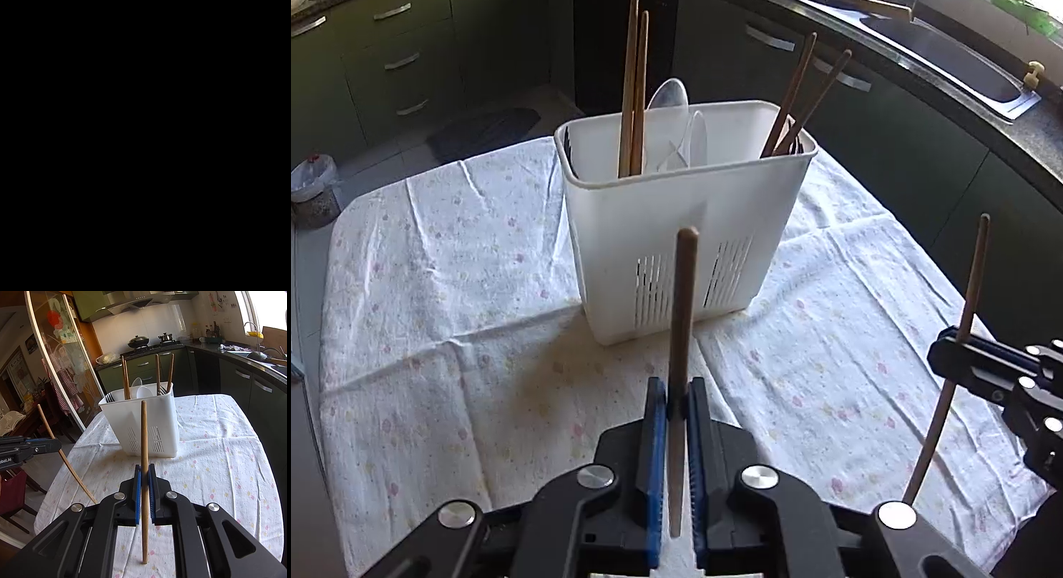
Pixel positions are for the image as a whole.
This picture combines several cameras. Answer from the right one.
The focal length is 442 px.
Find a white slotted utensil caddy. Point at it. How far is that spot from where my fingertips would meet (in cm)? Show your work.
Where the fingertips would meet: pixel (672, 400), depth ~ 13.1 cm
White slotted utensil caddy: pixel (686, 218), depth ~ 24.1 cm
Forward = object depth - fingertip depth = 24.1 - 13.1 = 11.0 cm
Right of the fingertips ~ 0.7 cm
Down from the fingertips ~ -7.2 cm
Total distance = sqrt(forward**2 + right**2 + down**2) = sqrt(11.0**2 + 0.7**2 + (-7.2)**2) = 13.2 cm
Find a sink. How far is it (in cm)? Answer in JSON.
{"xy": [950, 52], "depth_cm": 82.2}
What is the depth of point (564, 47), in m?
1.569
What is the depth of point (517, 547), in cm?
6.0
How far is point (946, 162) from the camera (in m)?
0.612
